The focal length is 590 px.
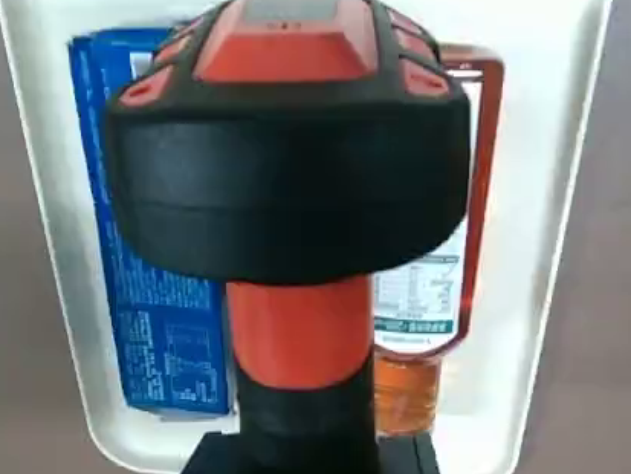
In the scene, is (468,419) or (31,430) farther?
(31,430)

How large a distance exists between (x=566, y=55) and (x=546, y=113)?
2.6 centimetres

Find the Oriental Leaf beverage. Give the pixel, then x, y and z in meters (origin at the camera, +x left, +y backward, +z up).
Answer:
(425,324), at (-0.048, -0.254, -0.038)

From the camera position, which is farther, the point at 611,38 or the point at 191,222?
the point at 611,38

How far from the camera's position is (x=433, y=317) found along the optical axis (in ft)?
0.827

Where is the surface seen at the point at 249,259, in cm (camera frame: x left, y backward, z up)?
(0.9, -8.0, -0.3)

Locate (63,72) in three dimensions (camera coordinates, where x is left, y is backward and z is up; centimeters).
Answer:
(11.9, -29.4, 7.8)

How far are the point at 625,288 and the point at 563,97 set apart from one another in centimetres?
10.9

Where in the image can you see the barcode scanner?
(291, 133)

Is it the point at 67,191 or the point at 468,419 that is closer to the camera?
the point at 67,191

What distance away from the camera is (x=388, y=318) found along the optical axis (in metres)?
0.255

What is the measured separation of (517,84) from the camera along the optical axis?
0.879 feet

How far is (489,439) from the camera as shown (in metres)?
0.347

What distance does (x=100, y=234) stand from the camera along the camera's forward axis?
0.855 ft

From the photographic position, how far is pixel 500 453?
0.349m

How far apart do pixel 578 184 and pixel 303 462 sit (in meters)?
0.231

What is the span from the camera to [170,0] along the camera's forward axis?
275mm

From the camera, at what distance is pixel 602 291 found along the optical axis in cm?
30.3

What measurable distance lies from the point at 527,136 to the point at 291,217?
0.228 metres
